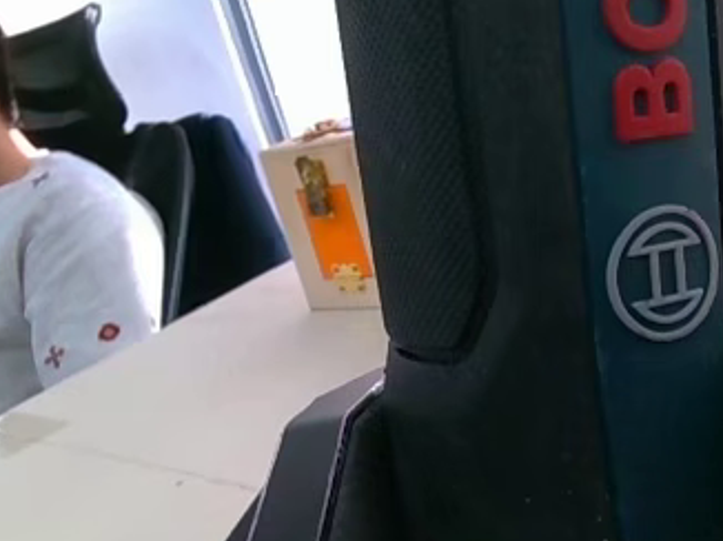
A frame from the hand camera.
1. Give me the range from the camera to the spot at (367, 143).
The camera is 7.7 cm from the spot at (367, 143).
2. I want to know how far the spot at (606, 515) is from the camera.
Looks like 6.9 cm.
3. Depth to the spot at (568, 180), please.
Depth: 6.5 cm.
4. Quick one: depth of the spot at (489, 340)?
It's roughly 7.0 cm from the lens.
